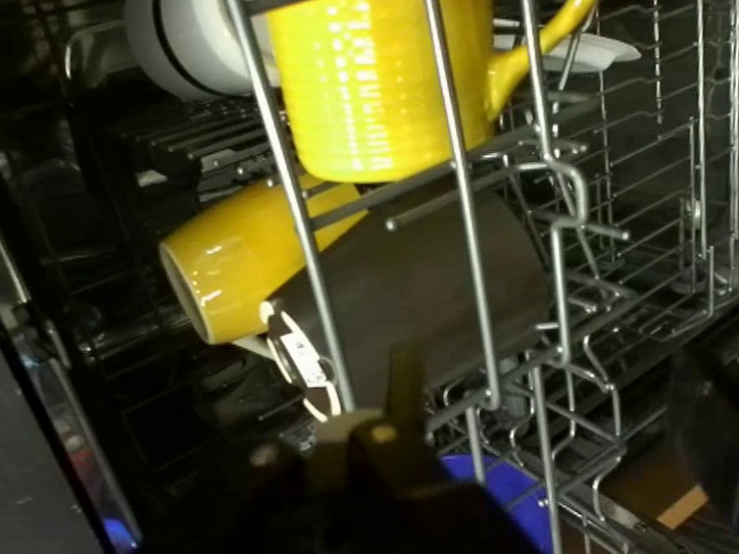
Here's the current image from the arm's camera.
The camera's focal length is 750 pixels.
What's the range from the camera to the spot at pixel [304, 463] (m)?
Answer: 0.119 m
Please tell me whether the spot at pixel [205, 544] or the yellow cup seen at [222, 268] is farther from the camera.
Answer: the yellow cup seen at [222, 268]
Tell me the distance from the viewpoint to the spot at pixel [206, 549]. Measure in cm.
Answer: 9.4 cm
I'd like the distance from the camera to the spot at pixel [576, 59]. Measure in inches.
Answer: 23.7 in
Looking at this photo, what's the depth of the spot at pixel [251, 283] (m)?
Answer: 0.388 m
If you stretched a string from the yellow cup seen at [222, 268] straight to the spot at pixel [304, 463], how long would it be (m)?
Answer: 0.277 m
